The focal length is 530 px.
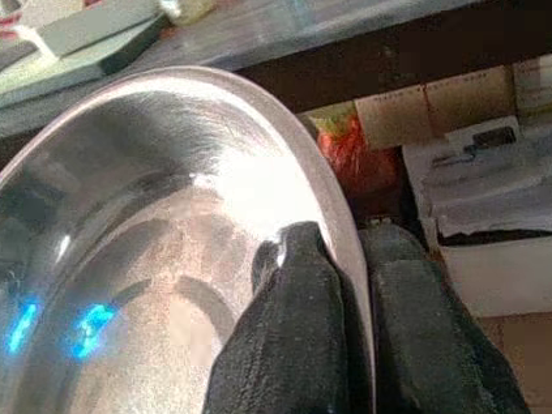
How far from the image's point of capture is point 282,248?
8.9 cm

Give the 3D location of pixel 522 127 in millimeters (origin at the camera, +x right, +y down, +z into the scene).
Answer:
(463, -149, 978)

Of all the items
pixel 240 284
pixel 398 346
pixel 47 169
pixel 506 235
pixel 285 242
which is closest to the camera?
pixel 398 346

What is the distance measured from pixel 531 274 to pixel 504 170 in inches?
7.47

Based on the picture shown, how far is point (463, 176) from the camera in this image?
955mm

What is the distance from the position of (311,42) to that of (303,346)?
47.0 centimetres

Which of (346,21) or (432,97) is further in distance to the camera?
(432,97)

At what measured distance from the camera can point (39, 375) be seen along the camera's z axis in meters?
0.180

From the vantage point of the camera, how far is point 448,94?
0.987 metres

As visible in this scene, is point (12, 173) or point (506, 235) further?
point (506, 235)

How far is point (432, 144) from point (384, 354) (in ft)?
3.380

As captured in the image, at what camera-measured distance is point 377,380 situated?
0.224ft

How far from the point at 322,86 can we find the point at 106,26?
1.346 feet

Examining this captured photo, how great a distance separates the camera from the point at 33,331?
18.6 centimetres

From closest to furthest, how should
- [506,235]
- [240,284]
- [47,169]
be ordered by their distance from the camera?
1. [240,284]
2. [47,169]
3. [506,235]

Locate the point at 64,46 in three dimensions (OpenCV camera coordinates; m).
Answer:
(-0.311, -0.237, 0.796)

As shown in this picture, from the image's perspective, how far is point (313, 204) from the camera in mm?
92

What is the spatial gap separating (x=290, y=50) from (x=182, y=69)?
390 millimetres

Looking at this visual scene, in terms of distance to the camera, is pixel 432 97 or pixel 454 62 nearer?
pixel 454 62

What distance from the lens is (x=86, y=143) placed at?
0.174 m

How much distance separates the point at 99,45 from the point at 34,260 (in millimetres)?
669

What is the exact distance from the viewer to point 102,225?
0.615 ft

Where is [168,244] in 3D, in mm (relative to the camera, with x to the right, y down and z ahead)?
(-33, 12, 168)
